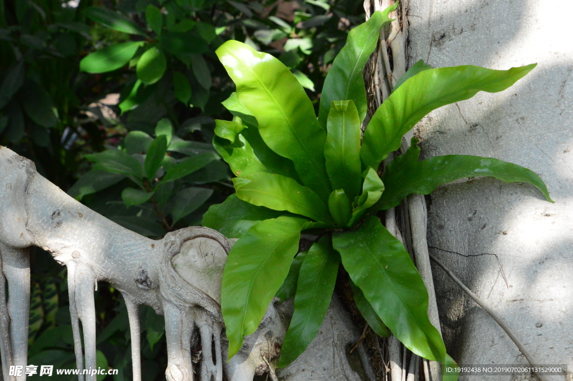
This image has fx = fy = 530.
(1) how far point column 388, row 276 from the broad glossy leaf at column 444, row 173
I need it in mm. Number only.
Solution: 194
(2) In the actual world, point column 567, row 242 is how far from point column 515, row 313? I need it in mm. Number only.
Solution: 131
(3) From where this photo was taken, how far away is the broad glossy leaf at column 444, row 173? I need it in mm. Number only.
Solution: 859
